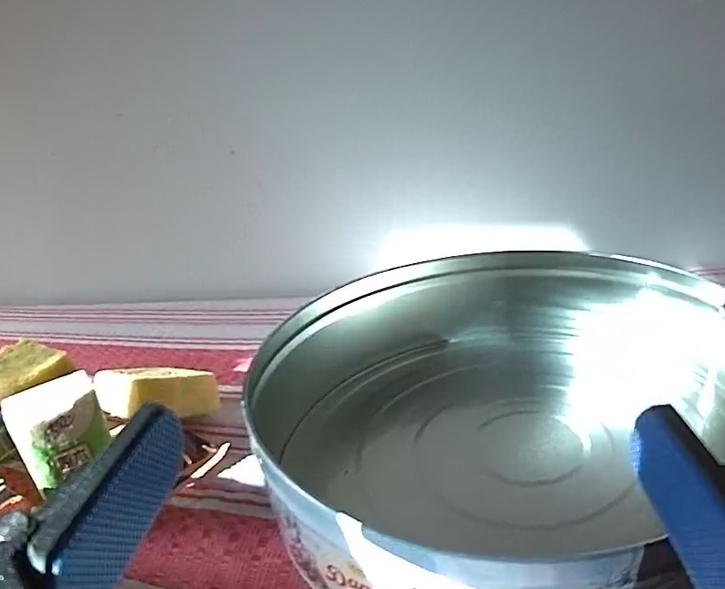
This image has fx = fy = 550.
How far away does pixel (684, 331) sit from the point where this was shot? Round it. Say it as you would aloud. twenty-eight centimetres
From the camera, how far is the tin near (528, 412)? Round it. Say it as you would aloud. twenty-nine centimetres
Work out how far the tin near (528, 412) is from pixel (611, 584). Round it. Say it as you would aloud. seventeen centimetres
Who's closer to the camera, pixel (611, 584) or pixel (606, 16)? pixel (611, 584)
